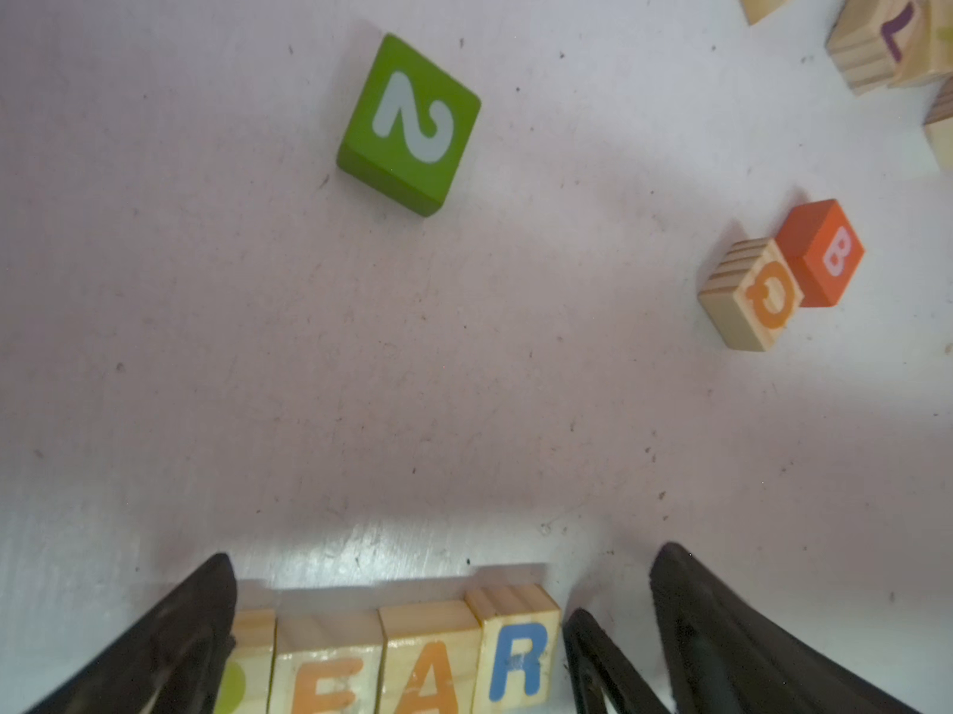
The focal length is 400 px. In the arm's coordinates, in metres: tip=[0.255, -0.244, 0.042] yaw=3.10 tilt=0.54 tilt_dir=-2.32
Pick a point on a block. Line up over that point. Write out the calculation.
Block: pixel (426, 630)
Going straight down, the gripper lands at: (390, 518)
Offset right in the image ≈ 0.007 m
Offset up in the image ≈ -0.028 m
Image right, in the arm's axes = (cos(yaw), sin(yaw)) = (cos(3.10), sin(3.10)) = (-0.999, 0.042)
Image up, in the arm's axes = (-sin(yaw), cos(yaw)) = (-0.042, -0.999)
Move = offset right · image right + offset up · image up = 0.007 · (-0.999, 0.042) + (-0.028) · (-0.042, -0.999) = (-0.006, 0.028) m
Target = tip + move = (0.255, -0.244) + (-0.006, 0.028) = (0.249, -0.216) m
Distance to move = √((-0.006)² + 0.028²) = 0.029 m
Lined up before the move (within 0.02 m)? 0.029 ≥ 0.02, so no
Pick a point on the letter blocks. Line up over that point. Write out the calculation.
Letter blocks: pixel (349, 630)
Going straight down, the gripper lands at: (390, 518)
Offset right in the image ≈ -0.015 m
Offset up in the image ≈ -0.026 m
Image right, in the arm's axes = (cos(yaw), sin(yaw)) = (cos(3.10), sin(3.10)) = (-0.999, 0.042)
Image up, in the arm's axes = (-sin(yaw), cos(yaw)) = (-0.042, -0.999)
Move = offset right · image right + offset up · image up = -0.015 · (-0.999, 0.042) + (-0.026) · (-0.042, -0.999) = (0.016, 0.025) m
Target = tip + move = (0.255, -0.244) + (0.016, 0.025) = (0.271, -0.219) m
Distance to move = √(0.016² + 0.025²) = 0.030 m
Lined up before the move (within 0.02 m)? 0.030 ≥ 0.02, so no
